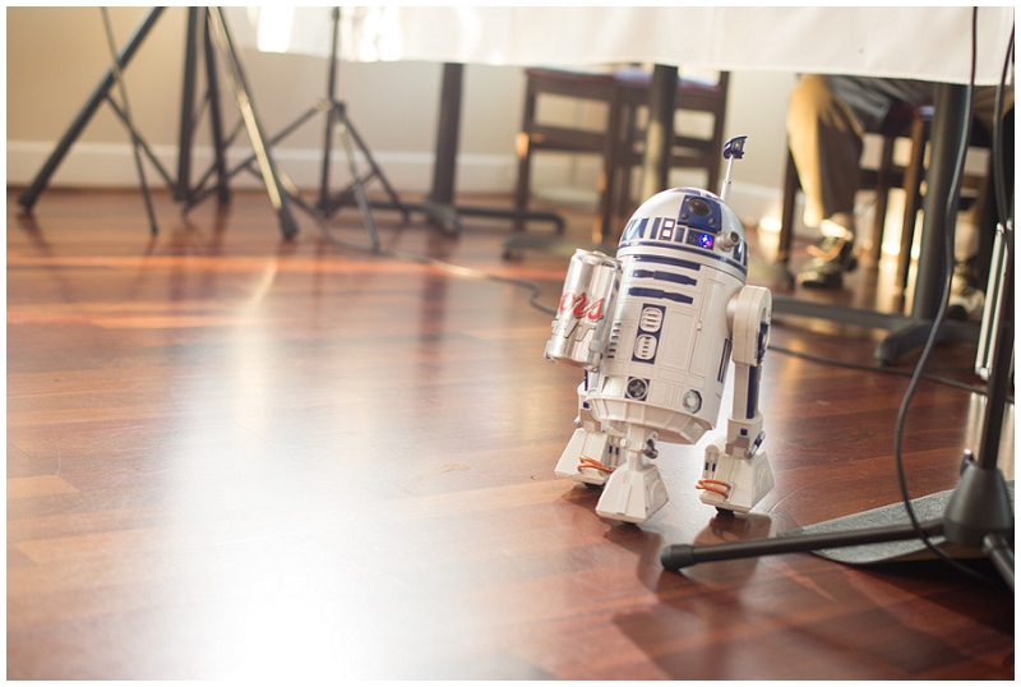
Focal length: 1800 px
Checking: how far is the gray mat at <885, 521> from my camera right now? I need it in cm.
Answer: The depth is 211 cm.
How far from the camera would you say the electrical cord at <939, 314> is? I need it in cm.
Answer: 191 cm, roughly.
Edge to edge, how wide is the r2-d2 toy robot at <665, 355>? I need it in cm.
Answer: Roughly 24 cm.
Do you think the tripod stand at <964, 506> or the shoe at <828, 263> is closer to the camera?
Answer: Going with the tripod stand.
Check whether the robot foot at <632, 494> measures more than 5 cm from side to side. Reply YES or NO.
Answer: YES
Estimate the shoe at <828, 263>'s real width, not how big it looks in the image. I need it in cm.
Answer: It measures about 12 cm.
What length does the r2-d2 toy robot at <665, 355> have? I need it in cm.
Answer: I'd put the r2-d2 toy robot at <665, 355> at 43 cm.
